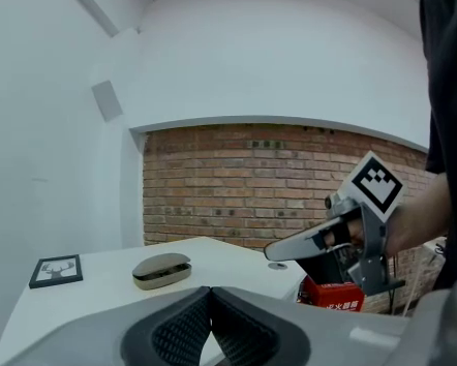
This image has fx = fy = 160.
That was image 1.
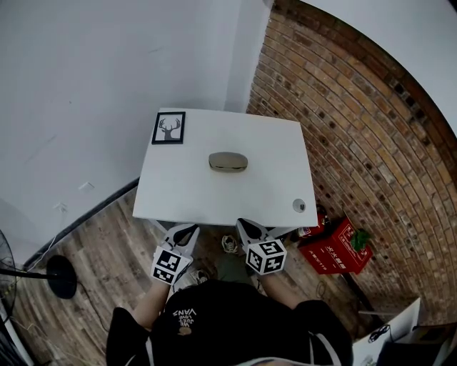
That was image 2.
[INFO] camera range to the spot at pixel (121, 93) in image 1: 30.4 inches.
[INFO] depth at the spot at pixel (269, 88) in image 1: 32.3 inches.
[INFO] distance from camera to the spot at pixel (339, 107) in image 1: 31.9 inches.
